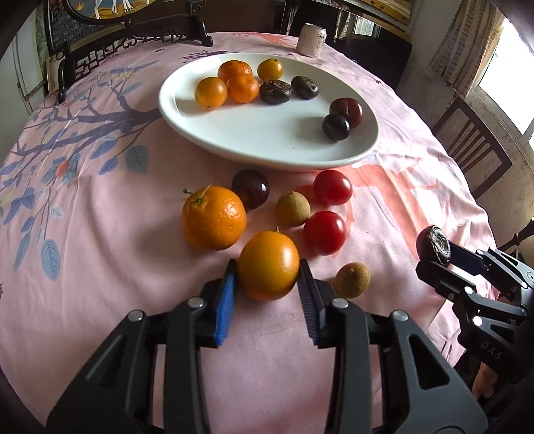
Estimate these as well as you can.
When swapping the dark wrinkled fruit seen at 433,246 and the smooth orange fruit seen at 267,264, which object travels toward the right of the frame: the smooth orange fruit seen at 267,264 or the dark wrinkled fruit seen at 433,246?

the smooth orange fruit

Sweeping the dark wrinkled fruit seen at 433,246 farther from the smooth orange fruit seen at 267,264: fingers go on which side of the dark wrinkled fruit seen at 433,246, right or left, in the camera view?

left

